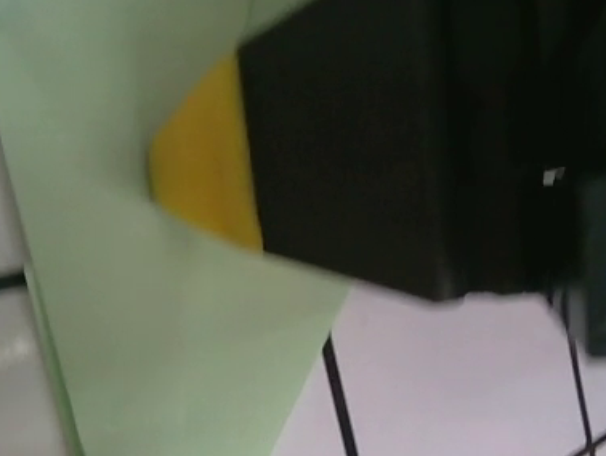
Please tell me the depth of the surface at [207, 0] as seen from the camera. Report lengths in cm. I'd estimate 15.7 centimetres.
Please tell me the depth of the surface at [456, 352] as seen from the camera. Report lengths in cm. I'd estimate 18.5 centimetres.
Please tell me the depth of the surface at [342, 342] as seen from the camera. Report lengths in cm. I'd estimate 16.4 centimetres.
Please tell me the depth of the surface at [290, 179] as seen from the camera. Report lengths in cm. I'd estimate 10.8 centimetres.
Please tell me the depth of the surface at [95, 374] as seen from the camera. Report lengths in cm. I'd estimate 13.0 centimetres.
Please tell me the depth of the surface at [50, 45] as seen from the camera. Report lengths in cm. I'd estimate 13.6 centimetres.
